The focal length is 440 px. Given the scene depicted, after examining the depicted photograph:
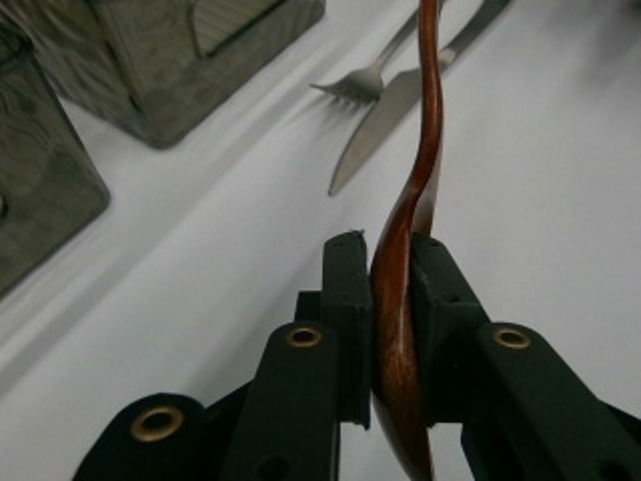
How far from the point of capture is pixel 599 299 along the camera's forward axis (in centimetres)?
18.7

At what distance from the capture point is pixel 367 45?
0.268 m

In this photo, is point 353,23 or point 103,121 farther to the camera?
point 353,23

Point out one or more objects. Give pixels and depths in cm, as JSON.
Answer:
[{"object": "reddish-brown wooden spoon", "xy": [429, 143], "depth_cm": 11.9}]

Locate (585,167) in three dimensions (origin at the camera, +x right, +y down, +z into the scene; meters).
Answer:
(0.142, -0.039, 0.225)

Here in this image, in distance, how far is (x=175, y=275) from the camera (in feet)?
0.610

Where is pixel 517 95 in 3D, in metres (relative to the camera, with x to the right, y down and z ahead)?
(0.117, -0.086, 0.251)

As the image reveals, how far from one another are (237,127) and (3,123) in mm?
107

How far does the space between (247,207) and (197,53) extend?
0.073 m

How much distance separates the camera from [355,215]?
0.670 ft

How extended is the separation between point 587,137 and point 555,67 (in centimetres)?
5.9

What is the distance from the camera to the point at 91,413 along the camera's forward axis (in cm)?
15.8

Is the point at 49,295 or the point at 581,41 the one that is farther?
the point at 581,41

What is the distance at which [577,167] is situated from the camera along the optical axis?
0.225 m

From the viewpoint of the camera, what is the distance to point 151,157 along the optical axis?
0.711 ft

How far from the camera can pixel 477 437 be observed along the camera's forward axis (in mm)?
69

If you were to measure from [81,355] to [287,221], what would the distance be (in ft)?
0.320

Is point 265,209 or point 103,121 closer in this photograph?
point 265,209
